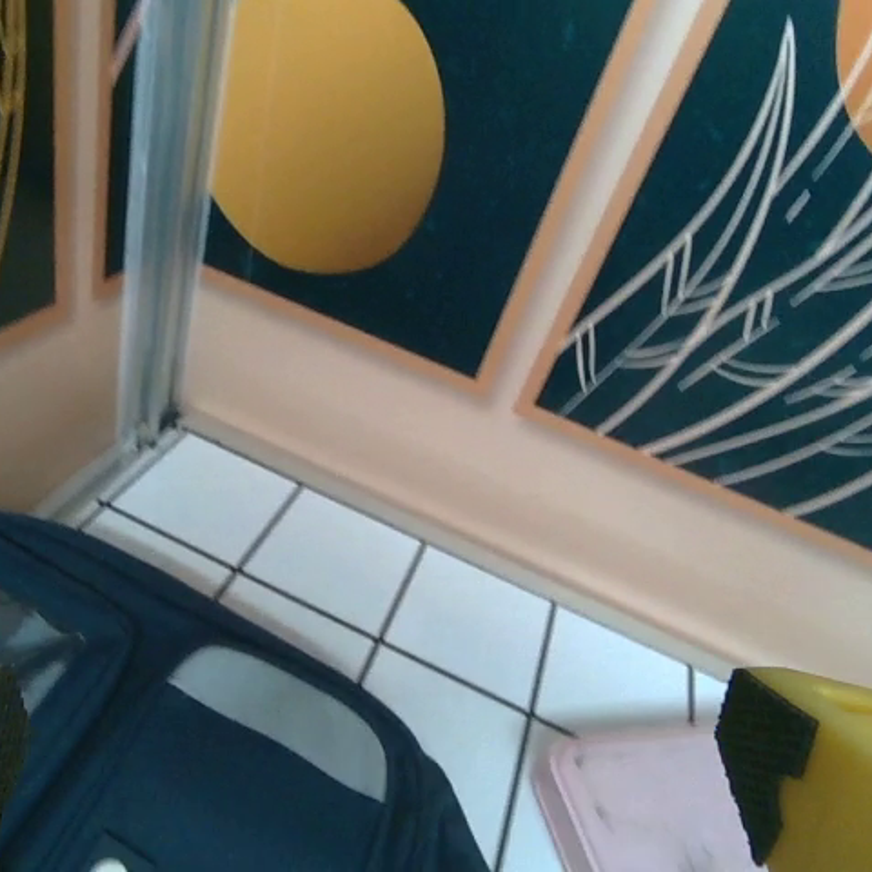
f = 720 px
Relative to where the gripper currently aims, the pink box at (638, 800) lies 14 centimetres to the right and 25 centimetres down.
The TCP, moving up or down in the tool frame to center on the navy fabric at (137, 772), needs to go 18 centimetres down.
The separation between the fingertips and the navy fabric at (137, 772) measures 24 centimetres.
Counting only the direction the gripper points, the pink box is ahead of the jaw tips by 18 centimetres.
